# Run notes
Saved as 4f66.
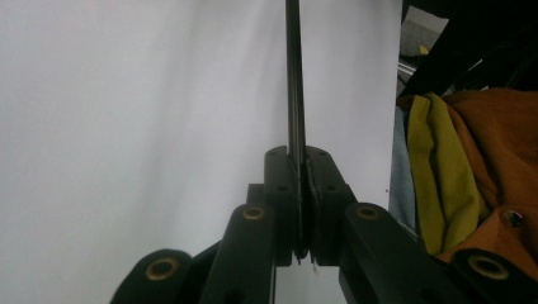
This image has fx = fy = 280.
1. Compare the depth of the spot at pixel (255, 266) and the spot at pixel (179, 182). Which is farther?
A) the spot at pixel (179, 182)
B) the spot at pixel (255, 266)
A
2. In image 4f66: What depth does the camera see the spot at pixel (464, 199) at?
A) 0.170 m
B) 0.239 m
B
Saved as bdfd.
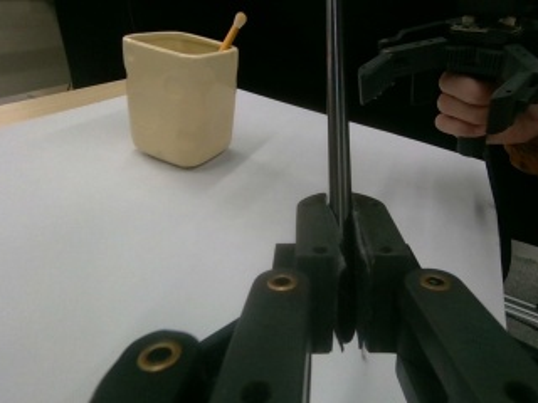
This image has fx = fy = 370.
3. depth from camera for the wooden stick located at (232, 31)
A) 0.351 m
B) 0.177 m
A
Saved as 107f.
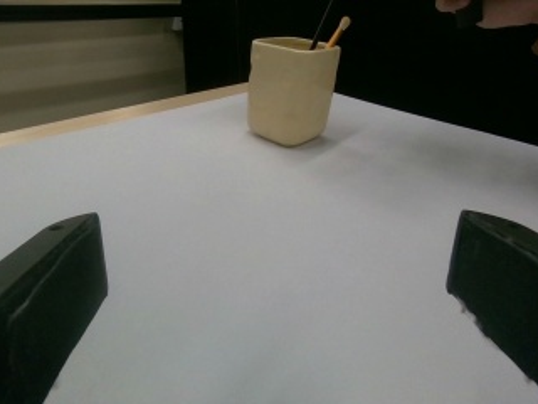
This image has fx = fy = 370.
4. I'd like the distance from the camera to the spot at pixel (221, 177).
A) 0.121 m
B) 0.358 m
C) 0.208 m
B
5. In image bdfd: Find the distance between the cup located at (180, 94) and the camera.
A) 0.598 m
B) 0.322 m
B
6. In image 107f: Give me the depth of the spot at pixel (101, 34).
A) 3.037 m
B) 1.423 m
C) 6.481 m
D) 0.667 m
B
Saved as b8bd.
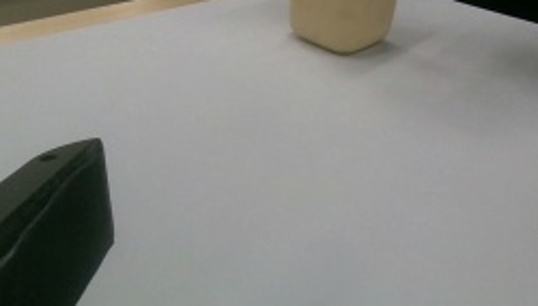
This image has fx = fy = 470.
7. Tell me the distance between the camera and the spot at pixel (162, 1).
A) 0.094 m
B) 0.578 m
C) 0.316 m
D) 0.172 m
B
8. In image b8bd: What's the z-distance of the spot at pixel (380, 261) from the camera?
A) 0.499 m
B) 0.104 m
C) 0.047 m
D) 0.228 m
D
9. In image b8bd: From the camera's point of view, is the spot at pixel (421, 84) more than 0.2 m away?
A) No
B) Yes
B
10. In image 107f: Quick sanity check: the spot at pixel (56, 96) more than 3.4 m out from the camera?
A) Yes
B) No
B
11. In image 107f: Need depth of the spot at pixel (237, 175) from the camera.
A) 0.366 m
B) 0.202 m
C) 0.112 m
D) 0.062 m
A
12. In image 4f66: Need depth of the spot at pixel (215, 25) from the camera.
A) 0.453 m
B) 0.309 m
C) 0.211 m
C
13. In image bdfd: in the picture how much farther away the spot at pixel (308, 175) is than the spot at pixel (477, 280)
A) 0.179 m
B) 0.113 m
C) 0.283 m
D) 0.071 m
B
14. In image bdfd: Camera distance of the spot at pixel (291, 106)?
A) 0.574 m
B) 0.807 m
A
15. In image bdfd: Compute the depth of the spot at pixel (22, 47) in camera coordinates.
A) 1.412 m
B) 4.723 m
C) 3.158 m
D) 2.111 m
A
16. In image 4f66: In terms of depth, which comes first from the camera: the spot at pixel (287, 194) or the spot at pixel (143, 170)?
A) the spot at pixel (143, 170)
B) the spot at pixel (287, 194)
B
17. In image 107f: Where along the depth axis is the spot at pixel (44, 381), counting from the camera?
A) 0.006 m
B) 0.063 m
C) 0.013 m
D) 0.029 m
B
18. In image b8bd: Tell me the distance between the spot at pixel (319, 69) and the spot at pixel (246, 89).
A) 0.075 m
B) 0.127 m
A
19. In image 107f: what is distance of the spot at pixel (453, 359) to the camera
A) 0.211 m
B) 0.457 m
A
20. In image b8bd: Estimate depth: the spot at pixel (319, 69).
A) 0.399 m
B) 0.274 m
A
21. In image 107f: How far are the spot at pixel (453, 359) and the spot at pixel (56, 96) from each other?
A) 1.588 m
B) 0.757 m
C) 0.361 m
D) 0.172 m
A
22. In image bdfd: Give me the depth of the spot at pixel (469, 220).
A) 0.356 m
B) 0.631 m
A
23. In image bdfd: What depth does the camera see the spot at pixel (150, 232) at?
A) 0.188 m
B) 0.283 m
B
